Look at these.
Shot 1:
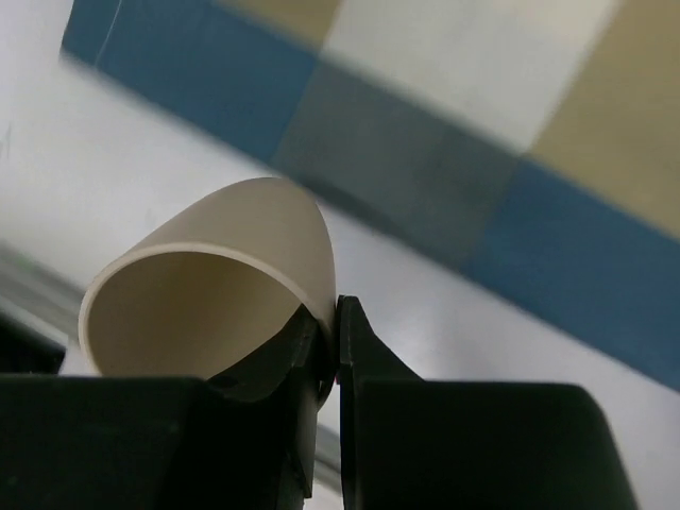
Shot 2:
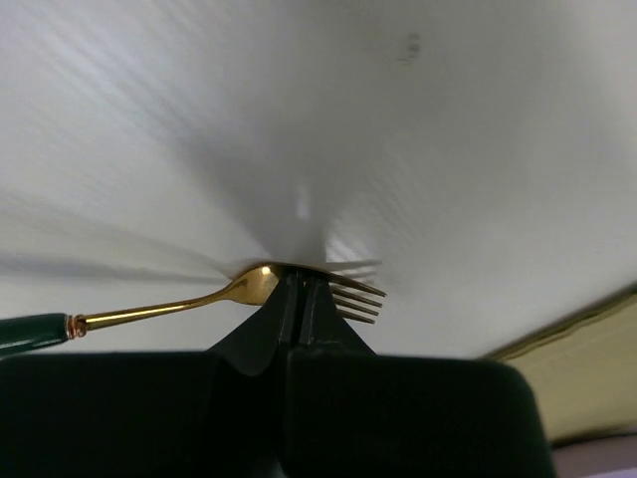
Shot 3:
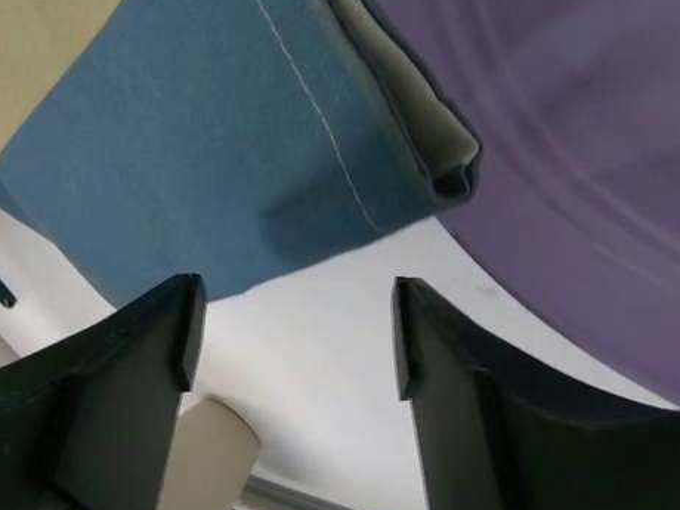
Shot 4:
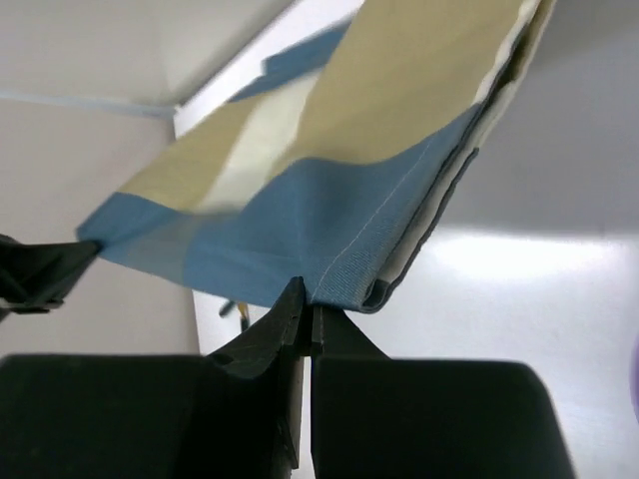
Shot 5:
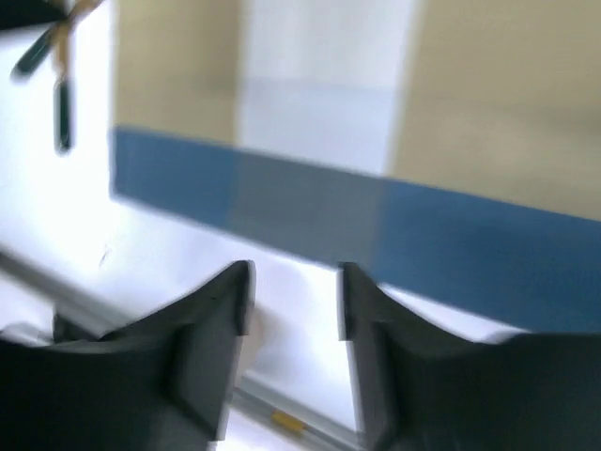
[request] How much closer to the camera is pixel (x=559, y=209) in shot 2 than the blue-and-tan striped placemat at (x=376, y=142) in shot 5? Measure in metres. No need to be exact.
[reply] 0.14 m
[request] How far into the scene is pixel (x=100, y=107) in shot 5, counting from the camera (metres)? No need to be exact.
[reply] 0.40 m
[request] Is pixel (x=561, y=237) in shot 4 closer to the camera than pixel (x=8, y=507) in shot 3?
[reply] no
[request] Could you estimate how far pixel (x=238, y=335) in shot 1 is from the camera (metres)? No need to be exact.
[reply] 0.18 m
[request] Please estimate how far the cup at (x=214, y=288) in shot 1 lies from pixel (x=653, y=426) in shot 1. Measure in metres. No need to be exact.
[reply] 0.32 m
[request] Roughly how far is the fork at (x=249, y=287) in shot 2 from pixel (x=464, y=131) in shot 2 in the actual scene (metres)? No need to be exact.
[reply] 0.09 m
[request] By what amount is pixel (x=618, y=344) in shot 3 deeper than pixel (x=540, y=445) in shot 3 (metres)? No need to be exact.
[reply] 0.10 m
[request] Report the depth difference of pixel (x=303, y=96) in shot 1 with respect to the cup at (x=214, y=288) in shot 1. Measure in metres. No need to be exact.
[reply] 0.08 m
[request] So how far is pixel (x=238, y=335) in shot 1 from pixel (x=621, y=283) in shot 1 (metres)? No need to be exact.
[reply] 0.24 m
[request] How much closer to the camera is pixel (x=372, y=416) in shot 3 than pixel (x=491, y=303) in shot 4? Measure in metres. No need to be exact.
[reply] 0.07 m
